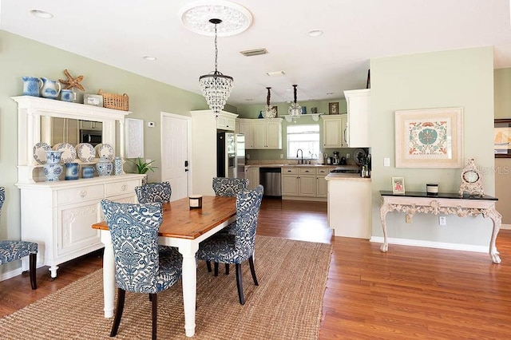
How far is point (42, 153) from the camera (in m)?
3.336
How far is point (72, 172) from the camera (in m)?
3.533
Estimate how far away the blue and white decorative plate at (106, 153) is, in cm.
409.8
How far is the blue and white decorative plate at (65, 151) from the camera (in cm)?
361.7
